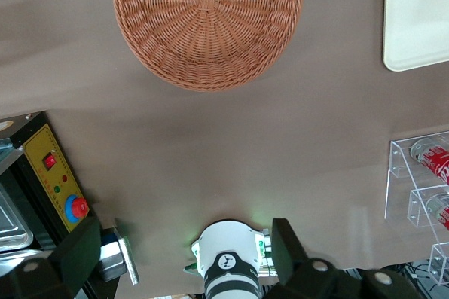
- Tell me the gap between the fingertips and the basket located at x=208, y=9. Roughly is fine.
- 42cm away.
